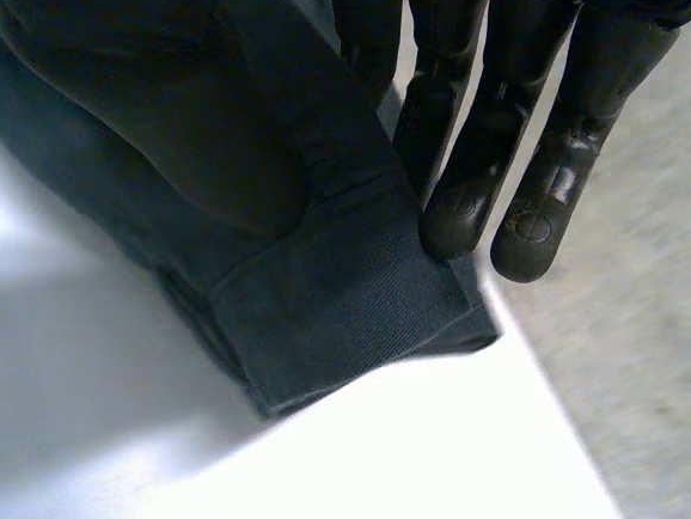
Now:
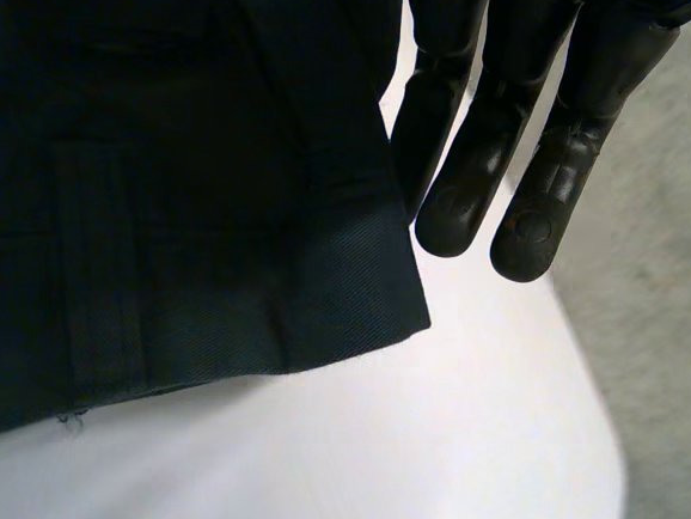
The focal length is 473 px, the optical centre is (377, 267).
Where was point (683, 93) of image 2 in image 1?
[675, 231]
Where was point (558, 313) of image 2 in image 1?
[580, 455]
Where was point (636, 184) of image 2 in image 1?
[643, 317]
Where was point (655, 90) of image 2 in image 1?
[648, 227]
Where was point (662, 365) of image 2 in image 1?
out of view
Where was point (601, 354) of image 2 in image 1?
[632, 499]
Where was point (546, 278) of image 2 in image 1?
[562, 415]
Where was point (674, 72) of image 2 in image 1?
[664, 211]
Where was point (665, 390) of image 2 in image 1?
out of view
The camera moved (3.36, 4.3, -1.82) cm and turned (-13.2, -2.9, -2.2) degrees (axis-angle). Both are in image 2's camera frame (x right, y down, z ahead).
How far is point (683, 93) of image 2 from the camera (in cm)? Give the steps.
Same point in image 1: (675, 231)
Lens distortion: small
Without the rotation = (675, 231) rotated by (13.2, 2.9, 2.2) degrees = (727, 127)
Disparity in x = 727 − 683 = 44 px
Pixels from centre = 727 − 377 = 350 px
Depth = (focal length × move right − pixels from centre × move ahead) ÷ disparity = (473 × 3.36 − 350 × (-1.82)) ÷ 44 = (1589.28 − (-637)) ÷ 44 = 2226.28 ÷ 44 = 50.6 cm
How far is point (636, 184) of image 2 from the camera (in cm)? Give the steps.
Same point in image 1: (643, 317)
Lens distortion: small
Without the rotation = (643, 317) rotated by (13.2, 2.9, 2.2) degrees = (675, 218)
Disparity in x = 675 − 636 = 39 px
Pixels from centre = 675 − 377 = 298 px
Depth = (focal length × move right − pixels from centre × move ahead) ÷ disparity = (473 × 3.36 − 298 × (-1.82)) ÷ 39 = (1589.28 − (-542.36)) ÷ 39 = 2131.64 ÷ 39 = 54.7 cm
